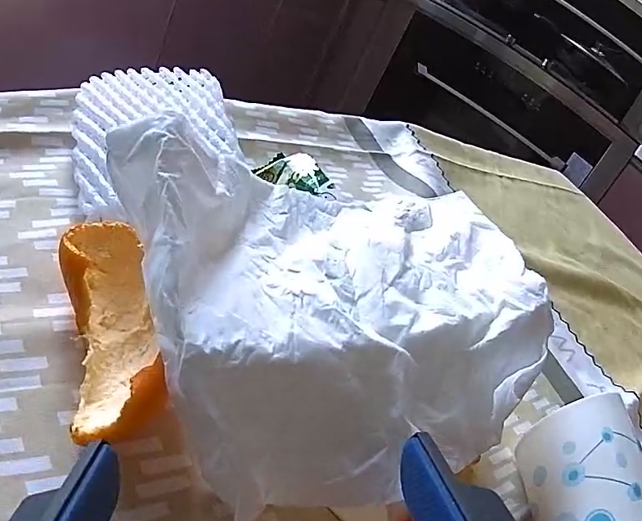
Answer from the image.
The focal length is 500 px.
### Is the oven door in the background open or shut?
The oven door is shut.

### Tell me which of the spot at pixel [433, 277] and the spot at pixel [51, 100] sits nearer to the lens.
the spot at pixel [433, 277]

### Taking the crumpled white plastic bag at pixel [337, 318] as the closer one, how much farther is the spot at pixel [435, 208]?
6.8 cm

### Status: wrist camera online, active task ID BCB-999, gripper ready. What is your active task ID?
BCB-999

### Compute the depth of the spot at pixel [249, 272] in camera coordinates.
14.0 cm

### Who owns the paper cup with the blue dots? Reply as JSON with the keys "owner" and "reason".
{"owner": null, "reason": "The photo does not show who owns the cup."}

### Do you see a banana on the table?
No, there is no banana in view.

### What's the camera depth reading for the spot at pixel [136, 503]?
12.1 cm

